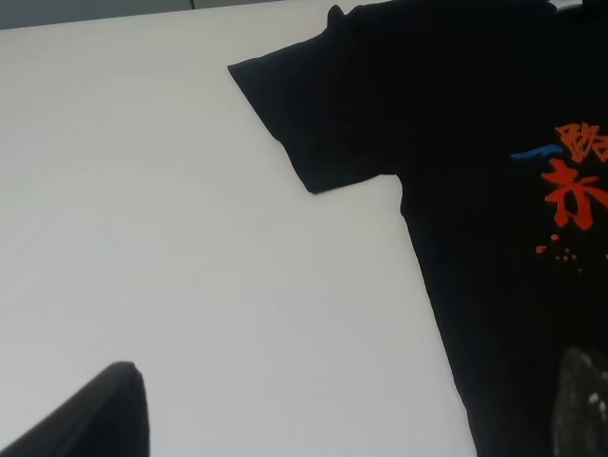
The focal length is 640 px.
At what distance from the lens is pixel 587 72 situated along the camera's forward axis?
0.60 metres

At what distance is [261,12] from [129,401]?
62.5 cm

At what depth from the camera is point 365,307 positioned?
0.45 m

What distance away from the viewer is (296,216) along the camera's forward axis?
505mm

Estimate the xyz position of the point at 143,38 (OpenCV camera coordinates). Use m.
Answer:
(-0.162, -0.192, 0.656)

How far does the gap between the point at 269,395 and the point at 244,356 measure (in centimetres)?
3.3

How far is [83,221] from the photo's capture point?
1.664 feet

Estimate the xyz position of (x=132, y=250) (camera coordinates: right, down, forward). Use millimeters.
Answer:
(-129, 17, 488)

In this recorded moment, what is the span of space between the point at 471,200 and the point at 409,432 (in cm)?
19.7

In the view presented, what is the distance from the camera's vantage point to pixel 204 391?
416mm

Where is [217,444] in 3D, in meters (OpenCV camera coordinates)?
(-0.052, 0.131, 0.393)

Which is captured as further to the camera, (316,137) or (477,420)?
(316,137)

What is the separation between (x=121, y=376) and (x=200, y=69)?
0.55m

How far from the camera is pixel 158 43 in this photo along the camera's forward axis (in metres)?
0.65

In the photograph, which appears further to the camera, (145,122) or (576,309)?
(145,122)

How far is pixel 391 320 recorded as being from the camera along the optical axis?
1.457 feet

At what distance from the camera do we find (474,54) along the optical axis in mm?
617

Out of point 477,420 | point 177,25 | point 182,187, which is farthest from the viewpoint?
point 177,25

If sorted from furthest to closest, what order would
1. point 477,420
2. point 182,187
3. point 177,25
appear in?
1. point 177,25
2. point 182,187
3. point 477,420

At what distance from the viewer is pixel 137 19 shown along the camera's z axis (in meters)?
0.68

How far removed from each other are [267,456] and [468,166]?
0.28 metres

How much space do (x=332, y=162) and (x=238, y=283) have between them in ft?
0.46

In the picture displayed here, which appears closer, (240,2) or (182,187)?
(182,187)
